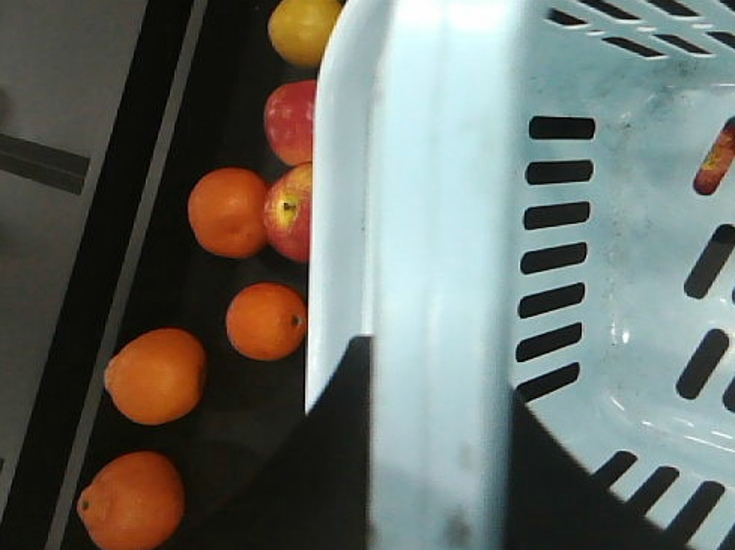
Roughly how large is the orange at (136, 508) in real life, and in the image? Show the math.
True size ≈ 9.0 cm
Edges: (109, 462), (158, 545)
Size in the image = √((158 − 109)² + (545 − 462)²) = 96 px
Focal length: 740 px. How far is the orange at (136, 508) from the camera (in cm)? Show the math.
Distance = focal length × true size ÷ size in the image = 740 × 9.0 ÷ 96 = 69.4 cm
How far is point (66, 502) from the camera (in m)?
0.736
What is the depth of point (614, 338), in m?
0.317
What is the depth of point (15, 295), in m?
0.971
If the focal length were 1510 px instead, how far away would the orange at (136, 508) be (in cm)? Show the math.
Distance = focal length × true size ÷ size in the image = 1510 × 9.0 ÷ 96 = 141.6 cm
